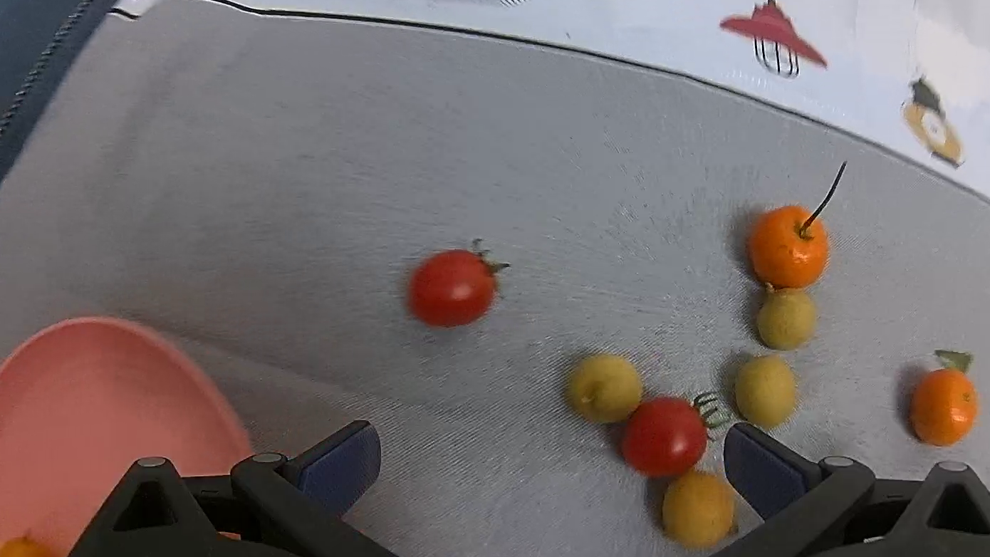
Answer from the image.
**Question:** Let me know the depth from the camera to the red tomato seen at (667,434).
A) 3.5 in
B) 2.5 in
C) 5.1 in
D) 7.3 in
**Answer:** D) 7.3 in

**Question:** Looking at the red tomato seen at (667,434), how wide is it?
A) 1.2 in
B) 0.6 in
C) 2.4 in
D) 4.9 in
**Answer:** A) 1.2 in

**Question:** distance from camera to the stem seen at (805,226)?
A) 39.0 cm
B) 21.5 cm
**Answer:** B) 21.5 cm

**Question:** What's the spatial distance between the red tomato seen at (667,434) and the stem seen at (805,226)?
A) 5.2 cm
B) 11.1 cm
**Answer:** B) 11.1 cm

